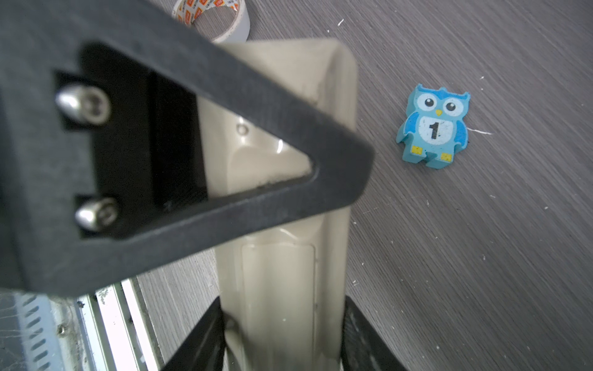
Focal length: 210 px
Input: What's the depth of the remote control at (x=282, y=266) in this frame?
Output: 0.06 meters.
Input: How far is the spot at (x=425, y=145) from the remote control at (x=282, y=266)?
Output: Around 0.19 meters.
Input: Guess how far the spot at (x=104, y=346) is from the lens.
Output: Estimated at 0.21 meters.
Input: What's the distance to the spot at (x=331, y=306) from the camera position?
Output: Somewhere near 0.07 meters.
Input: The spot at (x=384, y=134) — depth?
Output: Around 0.22 meters.
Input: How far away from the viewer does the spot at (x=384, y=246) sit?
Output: 0.20 meters.
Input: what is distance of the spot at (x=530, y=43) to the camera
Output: The depth is 0.22 meters.
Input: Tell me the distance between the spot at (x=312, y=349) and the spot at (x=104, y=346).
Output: Somewhere around 0.26 meters.
